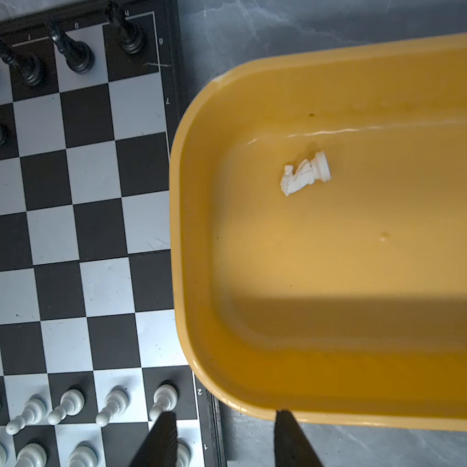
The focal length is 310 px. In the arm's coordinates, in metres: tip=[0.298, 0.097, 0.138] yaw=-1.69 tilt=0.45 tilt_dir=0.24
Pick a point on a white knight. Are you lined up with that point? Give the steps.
White knight: at (304, 172)
Where the gripper would land: (251, 321)
Offset right in the picture ≈ 0.034 m
Offset up in the picture ≈ 0.093 m
Picture right, in the arm's axes = (cos(yaw), sin(yaw)) = (cos(-1.69), sin(-1.69)) = (-0.119, -0.993)
Picture up, in the arm's axes = (-sin(yaw), cos(yaw)) = (0.993, -0.119)
Move = offset right × picture right + offset up × picture up = 0.034 × (-0.119, -0.993) + 0.093 × (0.993, -0.119) = (0.088, -0.045) m
New position = tip + move = (0.298, 0.097) + (0.088, -0.045) = (0.386, 0.052) m
Distance to move = √(0.088² + (-0.045)²) = 0.099 m
Lined up (within 0.02 m)? 0.099 ≥ 0.02, so no
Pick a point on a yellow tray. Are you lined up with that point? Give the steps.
Yellow tray: at (414, 413)
Where the gripper would land: (251, 321)
Offset right in the picture ≈ 0.081 m
Offset up in the picture ≈ -0.022 m
Picture right, in the arm's axes = (cos(yaw), sin(yaw)) = (cos(-1.69), sin(-1.69)) = (-0.119, -0.993)
Picture up, in the arm's axes = (-sin(yaw), cos(yaw)) = (0.993, -0.119)
Move = offset right × picture right + offset up × picture up = 0.081 × (-0.119, -0.993) + (-0.022) × (0.993, -0.119) = (-0.031, -0.078) m
New position = tip + move = (0.298, 0.097) + (-0.031, -0.078) = (0.267, 0.019) m
Distance to move = √((-0.031)² + (-0.078)²) = 0.084 m
Lined up (within 0.02 m)? 0.084 ≥ 0.02, so no
